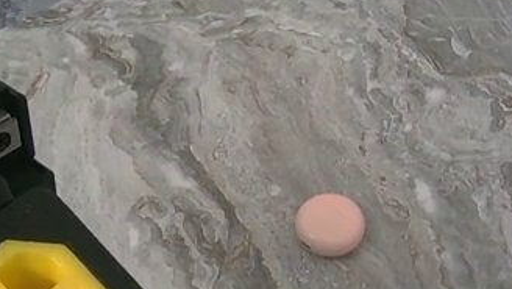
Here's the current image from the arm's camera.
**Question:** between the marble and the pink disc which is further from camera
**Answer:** The marble.

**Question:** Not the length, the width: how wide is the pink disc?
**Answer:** 48 mm.

